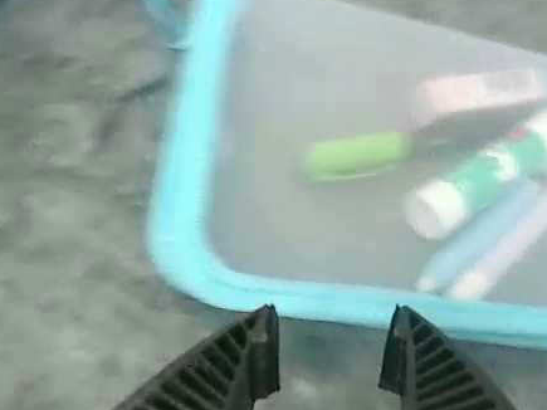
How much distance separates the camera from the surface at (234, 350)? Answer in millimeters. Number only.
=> 115
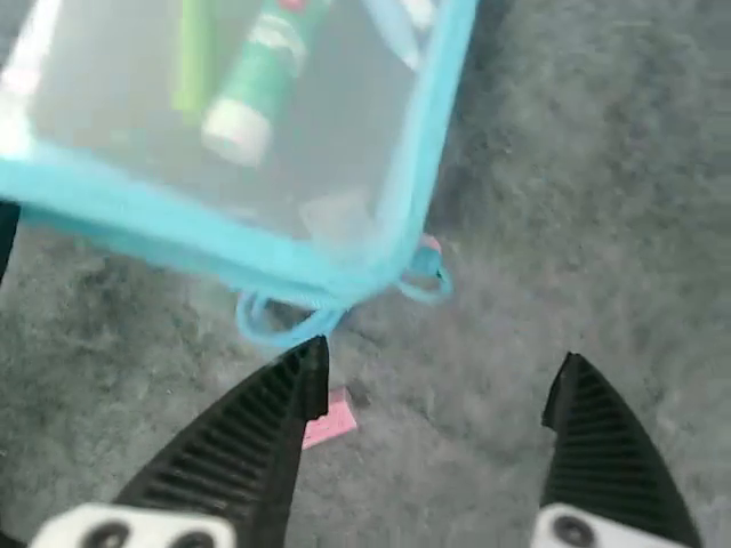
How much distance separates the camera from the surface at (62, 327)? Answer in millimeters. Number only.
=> 250
